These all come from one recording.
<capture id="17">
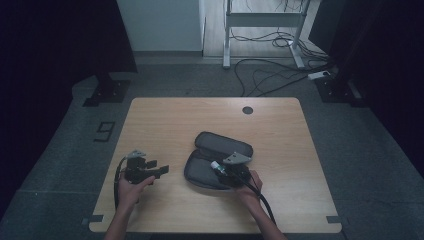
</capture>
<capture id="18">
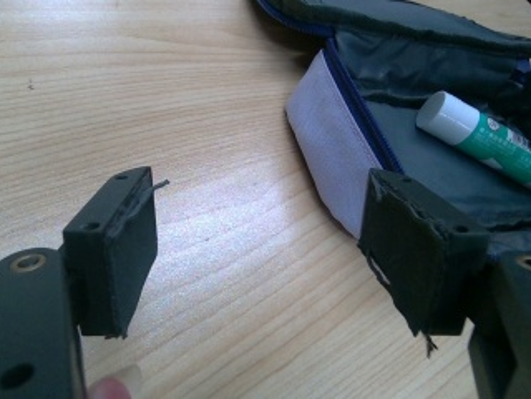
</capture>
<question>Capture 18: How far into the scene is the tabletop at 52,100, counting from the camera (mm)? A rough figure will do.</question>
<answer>152 mm.</answer>
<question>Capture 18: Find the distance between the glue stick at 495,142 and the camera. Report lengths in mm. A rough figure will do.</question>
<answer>233 mm.</answer>
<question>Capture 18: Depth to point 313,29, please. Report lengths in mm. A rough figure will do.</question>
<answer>212 mm.</answer>
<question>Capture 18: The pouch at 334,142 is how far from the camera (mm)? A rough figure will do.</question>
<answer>174 mm.</answer>
